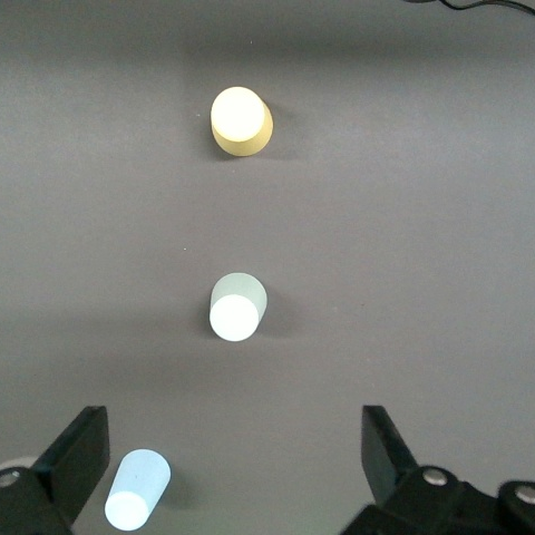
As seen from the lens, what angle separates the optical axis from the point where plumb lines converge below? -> 10°
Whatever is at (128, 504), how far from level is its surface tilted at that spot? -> 3°
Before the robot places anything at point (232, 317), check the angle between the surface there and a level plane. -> 9°
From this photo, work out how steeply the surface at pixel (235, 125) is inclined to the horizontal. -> 4°
